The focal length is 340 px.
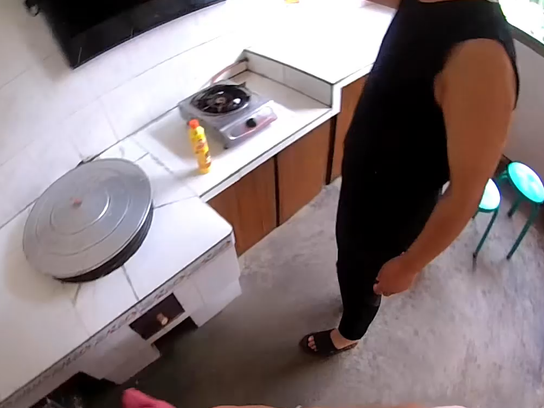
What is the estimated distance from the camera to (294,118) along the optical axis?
1477 mm

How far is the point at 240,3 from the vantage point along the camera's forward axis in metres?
1.72

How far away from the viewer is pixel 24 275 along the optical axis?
0.96 m

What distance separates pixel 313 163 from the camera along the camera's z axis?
69.99 inches

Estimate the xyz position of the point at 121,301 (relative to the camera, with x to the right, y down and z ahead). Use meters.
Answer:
(-0.476, 0.308, 0.959)

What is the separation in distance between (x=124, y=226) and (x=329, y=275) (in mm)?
1045

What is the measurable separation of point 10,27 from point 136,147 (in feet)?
2.67

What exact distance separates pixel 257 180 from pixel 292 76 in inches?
21.75

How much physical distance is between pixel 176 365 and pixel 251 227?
840mm

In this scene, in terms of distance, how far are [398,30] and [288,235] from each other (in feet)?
4.39

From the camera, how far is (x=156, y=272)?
102.1 centimetres

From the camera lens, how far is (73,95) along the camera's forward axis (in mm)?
1151

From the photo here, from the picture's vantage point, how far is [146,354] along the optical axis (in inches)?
52.72

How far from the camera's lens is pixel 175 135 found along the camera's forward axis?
1.52m

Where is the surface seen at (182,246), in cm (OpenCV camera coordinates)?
(-30.2, 14.1, 109.2)

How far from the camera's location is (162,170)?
53.32 inches

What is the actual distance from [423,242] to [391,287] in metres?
0.18

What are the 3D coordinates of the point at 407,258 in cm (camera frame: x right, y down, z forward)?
(32.4, 11.5, 74.0)
